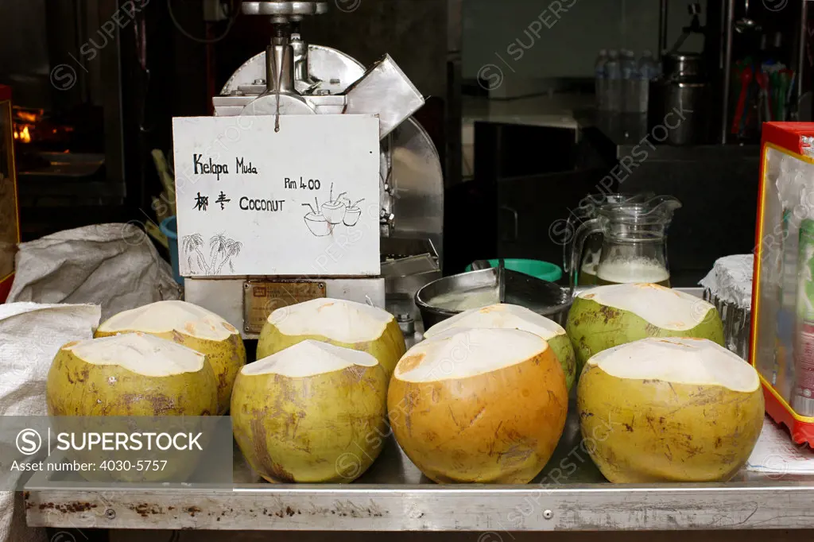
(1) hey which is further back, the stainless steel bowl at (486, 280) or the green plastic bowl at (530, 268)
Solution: green plastic bowl
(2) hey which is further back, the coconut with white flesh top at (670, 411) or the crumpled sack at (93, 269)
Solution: crumpled sack
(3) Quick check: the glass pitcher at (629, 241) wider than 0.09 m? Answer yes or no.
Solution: yes
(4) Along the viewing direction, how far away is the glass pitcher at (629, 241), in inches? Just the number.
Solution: 73.2
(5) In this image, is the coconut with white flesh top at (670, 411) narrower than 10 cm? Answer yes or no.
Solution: no
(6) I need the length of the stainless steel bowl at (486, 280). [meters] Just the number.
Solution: 0.206
